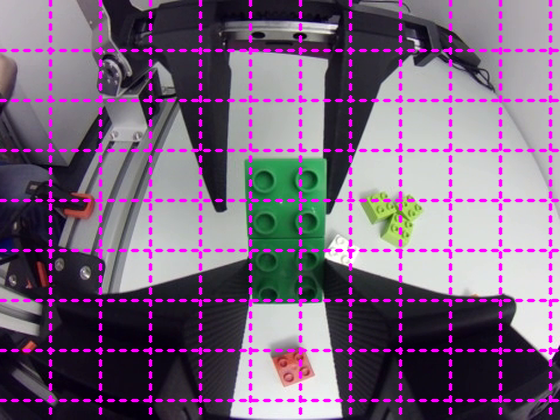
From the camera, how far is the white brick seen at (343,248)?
27.9 centimetres
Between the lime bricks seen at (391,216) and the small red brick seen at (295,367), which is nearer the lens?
the small red brick
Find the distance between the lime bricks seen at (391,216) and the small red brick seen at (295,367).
21.0 centimetres
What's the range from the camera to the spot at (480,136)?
45.7 centimetres
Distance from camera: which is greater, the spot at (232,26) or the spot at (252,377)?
the spot at (252,377)
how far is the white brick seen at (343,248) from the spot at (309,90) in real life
30.0 centimetres
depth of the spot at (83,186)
25.8 centimetres
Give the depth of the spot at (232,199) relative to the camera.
31.6 centimetres
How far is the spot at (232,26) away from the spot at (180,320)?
11.8 centimetres
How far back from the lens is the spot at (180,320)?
4.5 centimetres
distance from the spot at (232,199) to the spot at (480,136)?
55.1 centimetres
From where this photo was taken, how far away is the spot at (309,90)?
43.8 centimetres
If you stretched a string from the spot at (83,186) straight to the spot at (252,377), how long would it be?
28.6 centimetres
